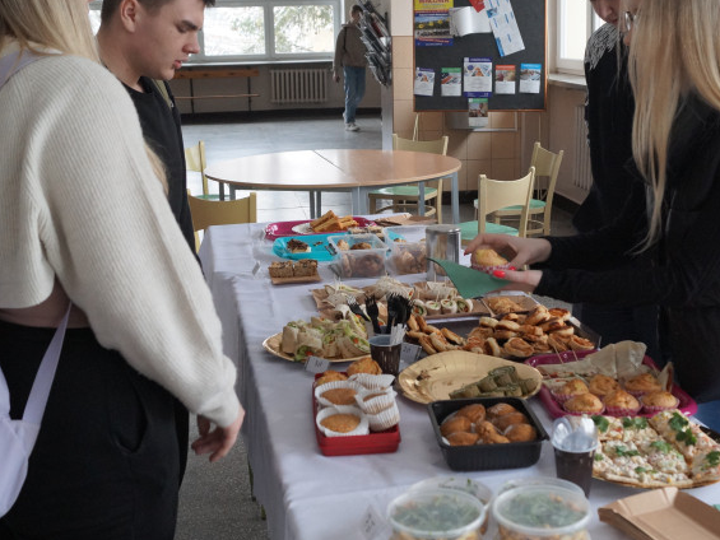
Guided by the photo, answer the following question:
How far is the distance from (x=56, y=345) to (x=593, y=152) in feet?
6.04

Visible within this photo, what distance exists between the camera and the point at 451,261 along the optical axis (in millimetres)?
2083

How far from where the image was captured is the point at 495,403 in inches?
62.7

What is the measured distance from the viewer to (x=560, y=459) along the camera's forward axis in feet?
4.44

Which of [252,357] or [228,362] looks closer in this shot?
[228,362]

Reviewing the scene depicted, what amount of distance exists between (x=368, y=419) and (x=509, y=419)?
0.23m

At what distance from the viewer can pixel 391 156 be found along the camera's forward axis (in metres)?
5.45

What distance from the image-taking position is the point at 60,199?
1.17m

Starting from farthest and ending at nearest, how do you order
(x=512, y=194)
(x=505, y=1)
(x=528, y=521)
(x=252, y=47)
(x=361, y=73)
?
1. (x=252, y=47)
2. (x=361, y=73)
3. (x=505, y=1)
4. (x=512, y=194)
5. (x=528, y=521)

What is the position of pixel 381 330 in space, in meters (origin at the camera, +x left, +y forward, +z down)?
(-0.05, 1.97, 0.13)

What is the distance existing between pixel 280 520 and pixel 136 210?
0.59 meters

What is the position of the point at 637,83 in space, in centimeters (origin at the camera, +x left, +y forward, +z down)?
(-52, 172, -35)

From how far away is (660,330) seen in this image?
1815mm

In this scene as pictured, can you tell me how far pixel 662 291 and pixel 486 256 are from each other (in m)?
0.45

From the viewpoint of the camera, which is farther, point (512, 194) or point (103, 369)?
point (512, 194)

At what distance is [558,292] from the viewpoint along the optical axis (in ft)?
5.79

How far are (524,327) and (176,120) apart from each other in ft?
3.14

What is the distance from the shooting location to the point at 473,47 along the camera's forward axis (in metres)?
7.09

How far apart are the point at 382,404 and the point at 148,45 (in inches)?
35.0

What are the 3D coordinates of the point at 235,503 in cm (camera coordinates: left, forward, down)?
(39, 303, 74)

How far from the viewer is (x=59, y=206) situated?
1.18 metres

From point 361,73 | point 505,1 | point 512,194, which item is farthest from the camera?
point 361,73
